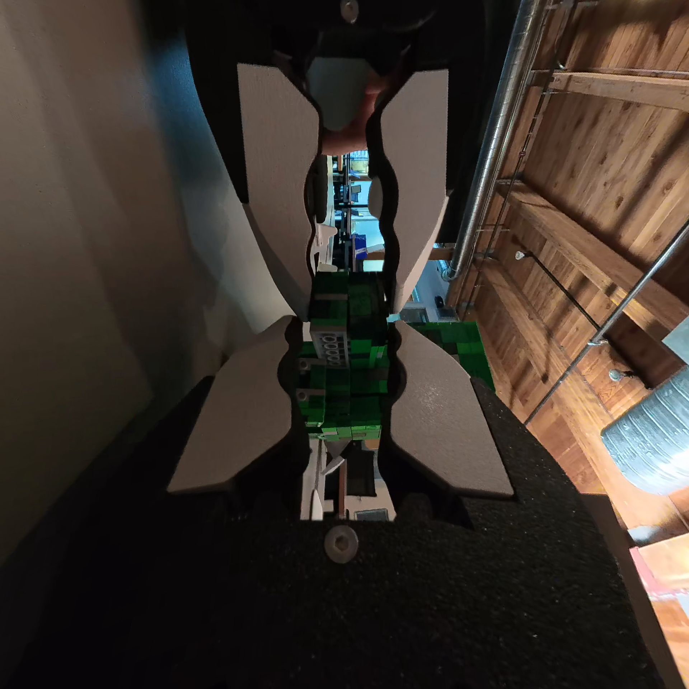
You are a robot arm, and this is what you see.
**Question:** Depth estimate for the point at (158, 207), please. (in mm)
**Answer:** ~96 mm

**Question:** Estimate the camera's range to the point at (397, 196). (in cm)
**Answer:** ~11.5 cm

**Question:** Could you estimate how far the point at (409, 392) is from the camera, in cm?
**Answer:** ~8.7 cm

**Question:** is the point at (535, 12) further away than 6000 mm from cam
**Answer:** no

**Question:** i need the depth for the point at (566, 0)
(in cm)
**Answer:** ~321.1 cm

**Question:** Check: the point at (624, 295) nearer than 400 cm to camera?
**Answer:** yes

